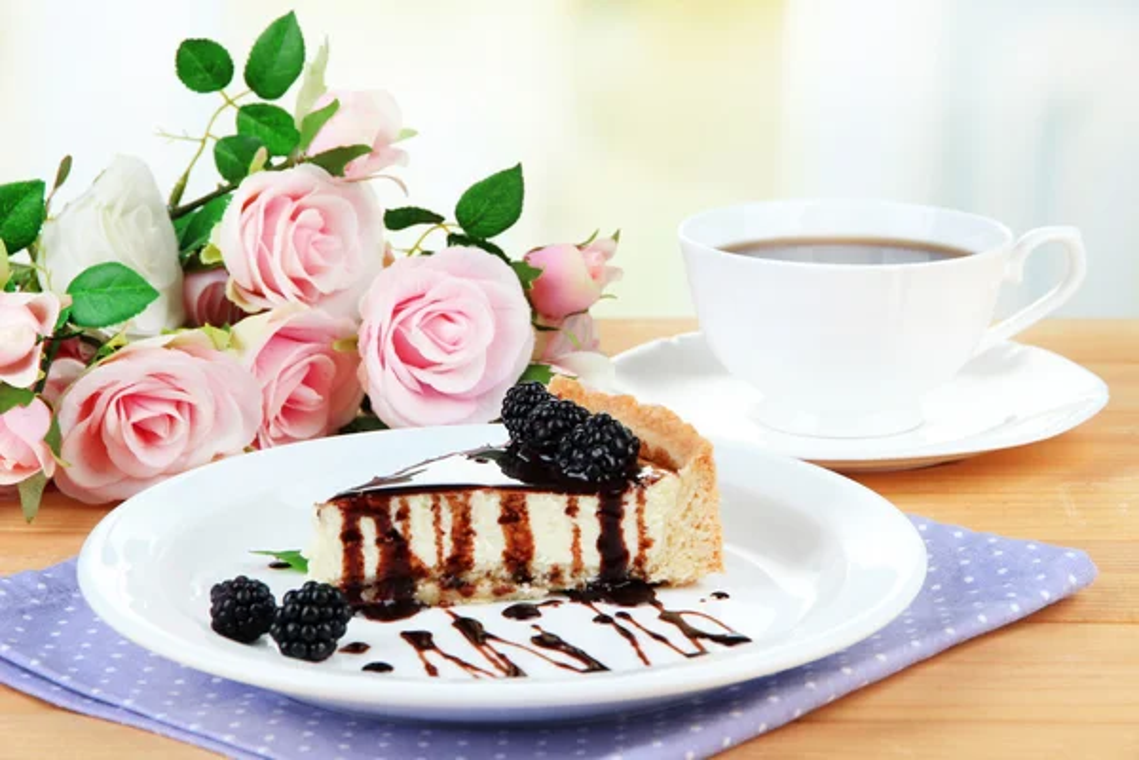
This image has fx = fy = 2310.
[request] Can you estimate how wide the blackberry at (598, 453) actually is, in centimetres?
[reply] 2.2cm.
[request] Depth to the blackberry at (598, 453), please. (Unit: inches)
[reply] 23.1in.
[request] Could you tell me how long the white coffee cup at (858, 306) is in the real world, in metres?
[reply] 0.113m.
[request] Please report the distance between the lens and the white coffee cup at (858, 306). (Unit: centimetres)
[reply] 66.1cm.
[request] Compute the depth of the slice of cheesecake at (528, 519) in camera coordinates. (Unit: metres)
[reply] 0.595m.
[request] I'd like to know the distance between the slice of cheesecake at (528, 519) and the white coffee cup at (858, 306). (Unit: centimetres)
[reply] 12.8cm.
